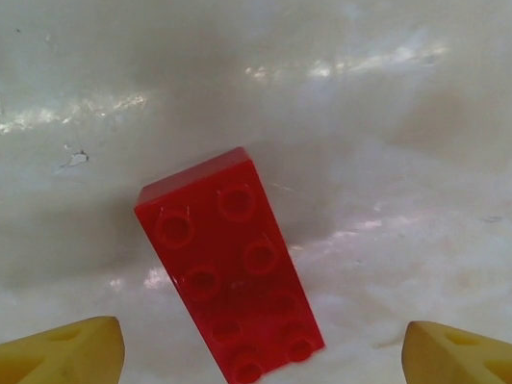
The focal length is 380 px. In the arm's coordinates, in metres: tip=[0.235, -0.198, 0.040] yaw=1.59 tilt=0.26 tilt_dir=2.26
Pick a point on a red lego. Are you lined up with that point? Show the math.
Red lego: at (207, 220)
Going straight down, the gripper lands at: (255, 313)
Gap right in the picture ≈ -0.011 m
Gap up in the picture ≈ 0.028 m
Picture right, in the arm's axes = (cos(yaw), sin(yaw)) = (cos(1.59), sin(1.59)) = (-0.019, 1.000)
Picture up, in the arm's axes = (-sin(yaw), cos(yaw)) = (-1.000, -0.019)
Move = gap right × picture right + gap up × picture up = -0.011 × (-0.019, 1.000) + 0.028 × (-1.000, -0.019) = (-0.028, -0.012) m
Goal = tip + move = (0.235, -0.198) + (-0.028, -0.012) = (0.207, -0.210) m
Distance to move = √((-0.028)² + (-0.012)²) = 0.030 m
Lined up (within 0.02 m)? 0.030 ≥ 0.02, so no
